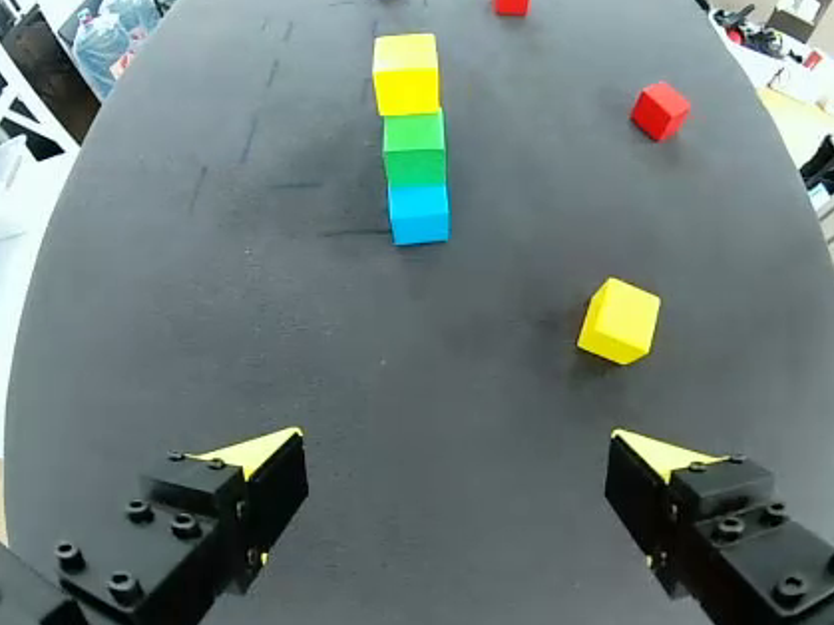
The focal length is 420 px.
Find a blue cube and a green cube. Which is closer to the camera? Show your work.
Blue cube: at (417, 206), depth ≈ 21.3 cm
Green cube: at (411, 136), depth ≈ 19.2 cm
Depths: 19.2 < 21.3
Closer: green cube
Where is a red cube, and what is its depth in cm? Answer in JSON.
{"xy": [659, 114], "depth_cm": 25.8}
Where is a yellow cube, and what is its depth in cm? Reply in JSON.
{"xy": [620, 325], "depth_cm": 19.2}
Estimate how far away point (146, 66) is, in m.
0.318
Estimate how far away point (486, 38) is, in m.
0.317
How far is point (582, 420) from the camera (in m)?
0.202
